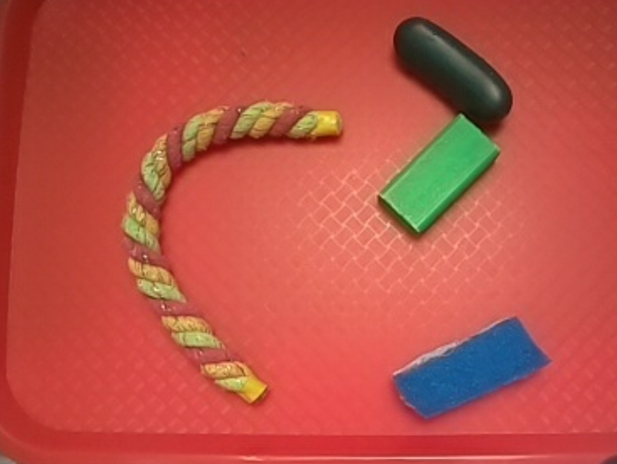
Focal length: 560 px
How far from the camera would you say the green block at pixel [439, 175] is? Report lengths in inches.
11.0 in
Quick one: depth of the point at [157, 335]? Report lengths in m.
0.290 m
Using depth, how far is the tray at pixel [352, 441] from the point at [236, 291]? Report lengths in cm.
9.7 cm
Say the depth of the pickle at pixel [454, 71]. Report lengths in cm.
28.5 cm
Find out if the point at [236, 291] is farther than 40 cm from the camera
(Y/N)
N
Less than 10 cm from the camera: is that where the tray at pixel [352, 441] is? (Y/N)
N
